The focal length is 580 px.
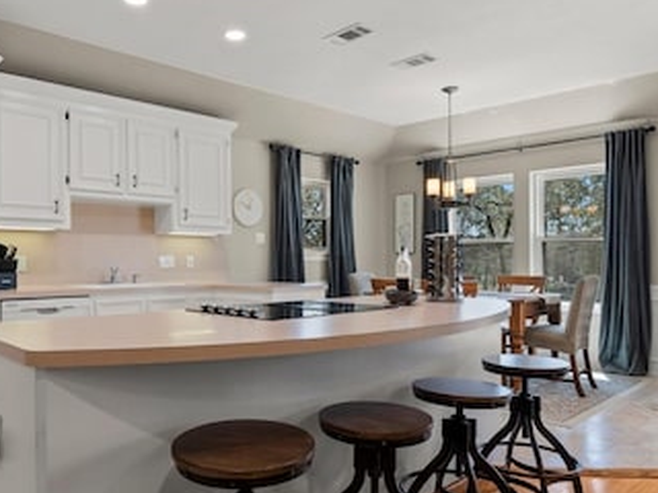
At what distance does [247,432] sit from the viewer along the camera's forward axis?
156 centimetres

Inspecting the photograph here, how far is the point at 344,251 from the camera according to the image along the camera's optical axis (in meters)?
6.71

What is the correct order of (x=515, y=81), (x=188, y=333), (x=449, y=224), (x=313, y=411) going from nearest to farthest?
(x=188, y=333)
(x=313, y=411)
(x=515, y=81)
(x=449, y=224)

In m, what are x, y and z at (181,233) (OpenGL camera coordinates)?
(-1.31, 0.11, -5.00)

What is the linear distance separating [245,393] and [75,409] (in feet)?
1.84

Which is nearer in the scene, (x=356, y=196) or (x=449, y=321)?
(x=449, y=321)

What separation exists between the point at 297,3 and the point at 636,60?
9.40 ft

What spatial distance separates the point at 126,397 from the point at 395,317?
1.11 metres

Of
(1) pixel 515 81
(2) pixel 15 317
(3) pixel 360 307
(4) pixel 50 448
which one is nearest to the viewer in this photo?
(4) pixel 50 448

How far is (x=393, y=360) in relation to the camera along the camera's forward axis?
7.74ft

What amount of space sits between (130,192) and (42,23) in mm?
1362

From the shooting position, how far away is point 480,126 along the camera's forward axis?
21.2 ft

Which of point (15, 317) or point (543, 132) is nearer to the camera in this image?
point (15, 317)

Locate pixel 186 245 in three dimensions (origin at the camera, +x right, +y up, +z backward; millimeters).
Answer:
(-1366, 6, -5337)

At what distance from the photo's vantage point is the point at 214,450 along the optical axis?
1.42 metres

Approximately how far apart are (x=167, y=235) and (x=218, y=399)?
3.64m

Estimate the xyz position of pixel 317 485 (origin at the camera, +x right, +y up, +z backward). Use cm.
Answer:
(-5, -87, -209)

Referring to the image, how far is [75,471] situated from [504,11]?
11.8ft

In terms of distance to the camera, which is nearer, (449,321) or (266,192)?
(449,321)

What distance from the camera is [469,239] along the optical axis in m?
6.91

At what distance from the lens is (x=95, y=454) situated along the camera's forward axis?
143 centimetres

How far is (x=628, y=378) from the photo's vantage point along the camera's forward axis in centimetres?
539

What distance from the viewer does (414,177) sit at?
7300 mm
